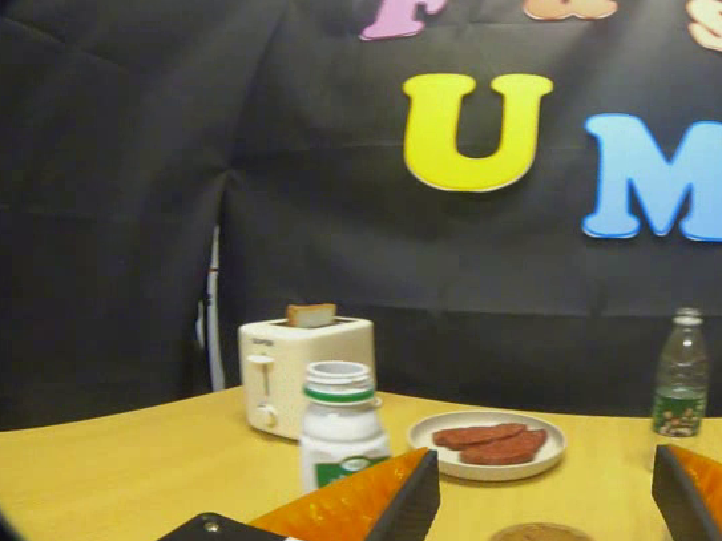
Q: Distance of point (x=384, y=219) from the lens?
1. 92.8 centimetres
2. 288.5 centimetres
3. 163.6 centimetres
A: 1. 92.8 centimetres
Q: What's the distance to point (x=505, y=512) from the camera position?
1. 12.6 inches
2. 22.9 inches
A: 1. 12.6 inches
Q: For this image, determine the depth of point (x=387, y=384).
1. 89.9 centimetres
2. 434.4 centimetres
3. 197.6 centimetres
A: 1. 89.9 centimetres
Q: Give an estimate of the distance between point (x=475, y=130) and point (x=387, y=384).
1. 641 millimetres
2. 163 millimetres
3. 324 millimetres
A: 1. 641 millimetres
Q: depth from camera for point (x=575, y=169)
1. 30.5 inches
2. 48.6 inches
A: 1. 30.5 inches
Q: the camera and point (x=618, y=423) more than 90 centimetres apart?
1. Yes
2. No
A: 2. No
